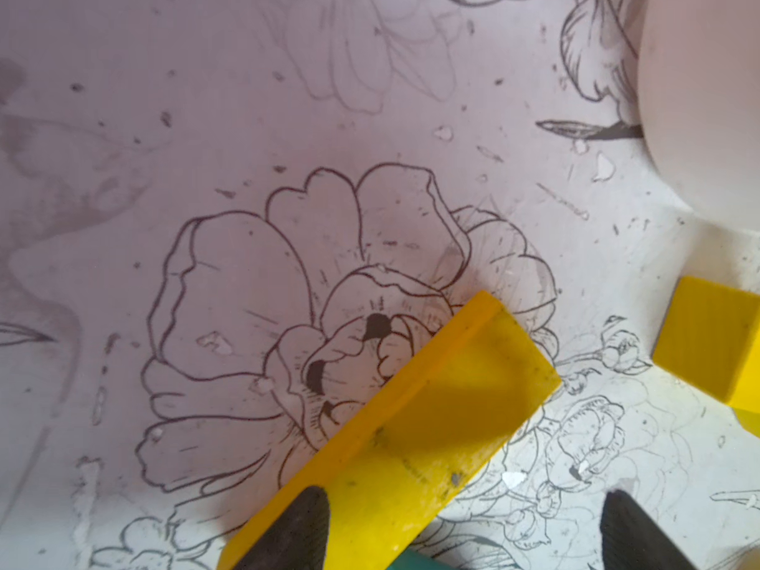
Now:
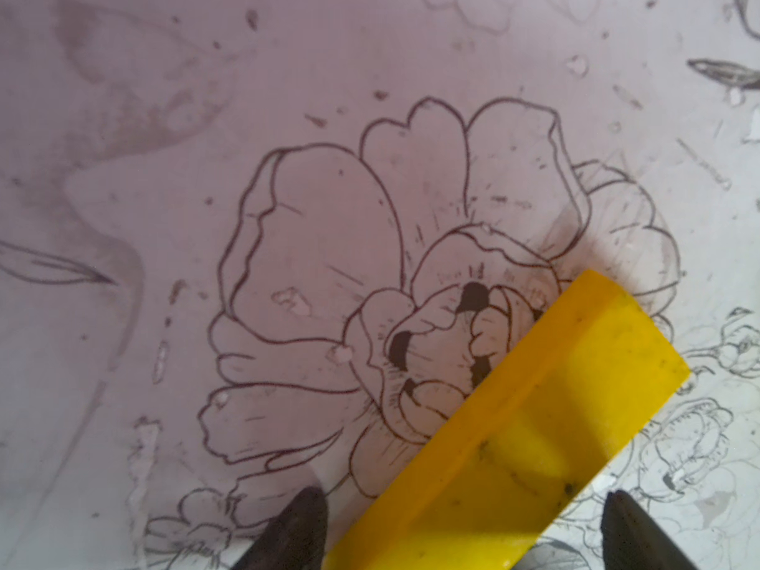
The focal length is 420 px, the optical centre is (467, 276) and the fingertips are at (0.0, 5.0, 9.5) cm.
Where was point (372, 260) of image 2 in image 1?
[284, 302]
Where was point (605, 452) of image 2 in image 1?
[491, 444]
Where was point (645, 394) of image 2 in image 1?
[526, 394]
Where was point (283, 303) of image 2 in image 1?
[207, 345]
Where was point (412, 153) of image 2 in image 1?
[311, 212]
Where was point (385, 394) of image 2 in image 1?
[306, 416]
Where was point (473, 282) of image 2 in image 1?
[375, 313]
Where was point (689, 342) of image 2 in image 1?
[574, 349]
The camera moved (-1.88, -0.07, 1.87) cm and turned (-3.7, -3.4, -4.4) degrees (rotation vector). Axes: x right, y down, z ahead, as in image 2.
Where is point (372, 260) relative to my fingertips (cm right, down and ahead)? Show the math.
Match in image 1: (284, 302)
Lens distortion: small
Without the rotation = (284, 302) rotated by (3.7, 3.4, 4.4) degrees = (313, 262)
Disparity in x = 313 - 372 = -59 px
Pixels from centre = 313 - 467 = -154 px
Depth = (focal length * move right - pixels from centre * move ahead) / disparity = (420 * (-1.88) - (-154) * 1.87) / (-59) = (-789.6 - (-287.98)) / (-59) = -501.62 / (-59) = 8.5 cm
Right of the camera = (x - centre x) * depth / focal length = (372 - 467) * 8.5 / 420 = -1.9 cm
Down from the camera = (y - centre y) * depth / focal length = (260 - 276) * 8.5 / 420 = -0.3 cm
Offset = (right, down, depth) - fingertips = (-1.9, -0.3, 8.5) - (0.0, 5.0, 9.5) = (-1.9, -5.3, -1.0) cm
Would closing now pinch that exact spot? no
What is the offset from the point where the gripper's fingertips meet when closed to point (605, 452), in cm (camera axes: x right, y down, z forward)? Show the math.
Match in image 1: (491, 444)
Lens distortion: small
Without the rotation = (491, 444) rotated by (3.7, 3.4, 4.4) degrees = (504, 416)
Disparity in x = 504 - 605 = -101 px
Pixels from centre = 504 - 467 = 37 px
Depth = (focal length * move right - pixels from centre * move ahead) / disparity = (420 * (-1.88) - 37 * 1.87) / (-101) = (-789.6 - 69.19) / (-101) = -858.79 / (-101) = 8.5 cm
Right of the camera: about 2.8 cm
Down from the camera: about 3.3 cm
Offset = (right, down, depth) - fingertips = (2.8, 3.3, 8.5) - (0.0, 5.0, 9.5) = (2.8, -1.7, -1.0) cm
Would closing now pinch that exact spot? no
